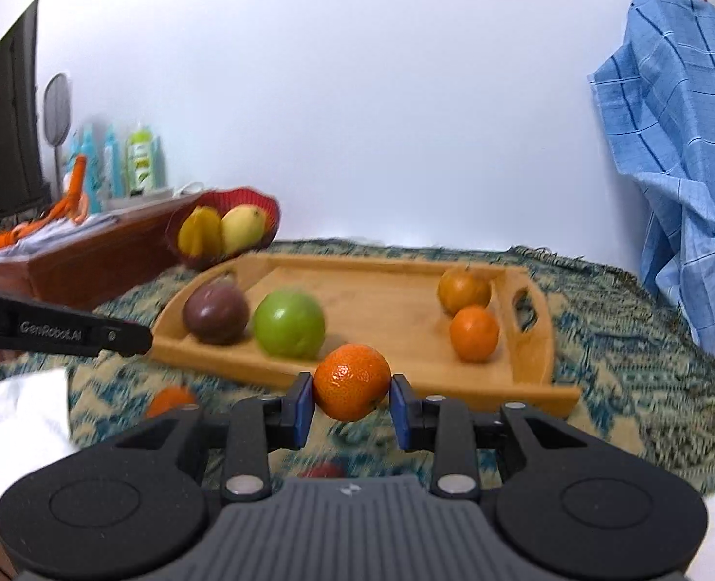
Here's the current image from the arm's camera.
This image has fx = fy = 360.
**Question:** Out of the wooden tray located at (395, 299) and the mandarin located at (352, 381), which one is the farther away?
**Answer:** the wooden tray

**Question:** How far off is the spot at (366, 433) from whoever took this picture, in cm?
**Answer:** about 22.8 cm

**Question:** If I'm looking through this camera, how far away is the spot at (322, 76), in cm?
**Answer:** about 68.7 cm

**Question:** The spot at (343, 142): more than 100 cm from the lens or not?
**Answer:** no

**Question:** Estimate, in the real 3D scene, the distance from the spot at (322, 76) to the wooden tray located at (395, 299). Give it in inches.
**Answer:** about 22.4 in

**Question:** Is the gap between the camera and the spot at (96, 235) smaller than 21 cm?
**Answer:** no

